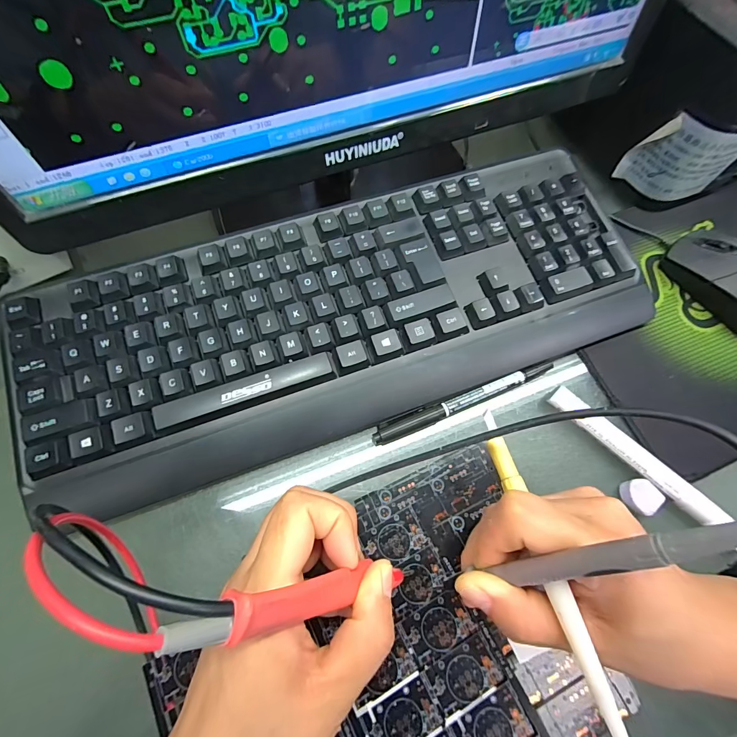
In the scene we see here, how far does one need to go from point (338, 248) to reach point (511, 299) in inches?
4.97

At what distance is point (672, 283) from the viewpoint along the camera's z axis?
11.90 inches

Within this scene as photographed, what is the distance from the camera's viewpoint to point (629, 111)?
292mm

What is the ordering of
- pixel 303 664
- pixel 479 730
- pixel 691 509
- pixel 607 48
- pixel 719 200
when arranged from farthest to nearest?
pixel 719 200
pixel 607 48
pixel 691 509
pixel 479 730
pixel 303 664

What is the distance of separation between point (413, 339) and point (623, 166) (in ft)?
0.829

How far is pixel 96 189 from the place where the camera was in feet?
0.682

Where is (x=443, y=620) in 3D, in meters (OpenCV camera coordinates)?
(0.041, 0.136, 0.202)

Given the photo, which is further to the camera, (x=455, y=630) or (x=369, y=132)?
(x=369, y=132)

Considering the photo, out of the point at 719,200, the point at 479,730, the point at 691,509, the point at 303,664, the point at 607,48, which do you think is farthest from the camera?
the point at 719,200

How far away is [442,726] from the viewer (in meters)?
0.184

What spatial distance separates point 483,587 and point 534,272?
0.209 m

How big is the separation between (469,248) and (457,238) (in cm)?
1.2

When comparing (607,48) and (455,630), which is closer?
(455,630)

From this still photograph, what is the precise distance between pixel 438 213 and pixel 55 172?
0.771 ft

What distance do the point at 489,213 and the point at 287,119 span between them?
0.155m

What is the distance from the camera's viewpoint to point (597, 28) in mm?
244

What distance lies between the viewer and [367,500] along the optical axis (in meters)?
0.232

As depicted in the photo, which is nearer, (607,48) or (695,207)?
(607,48)

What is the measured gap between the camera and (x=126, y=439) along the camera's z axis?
0.215 m

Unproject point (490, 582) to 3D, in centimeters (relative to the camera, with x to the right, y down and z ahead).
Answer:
(5.3, 9.3, 16.3)

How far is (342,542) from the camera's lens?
162 mm

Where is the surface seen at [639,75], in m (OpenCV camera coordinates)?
(0.204, -0.221, 0.276)

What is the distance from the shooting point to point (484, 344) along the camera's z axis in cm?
25.3
